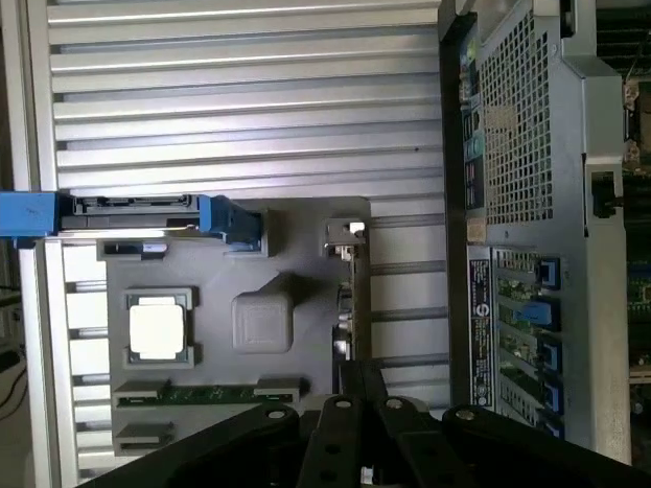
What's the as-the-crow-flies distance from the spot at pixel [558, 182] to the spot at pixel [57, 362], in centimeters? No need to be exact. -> 40
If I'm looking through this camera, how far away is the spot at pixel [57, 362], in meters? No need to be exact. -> 0.35
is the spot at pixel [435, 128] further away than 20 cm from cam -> yes
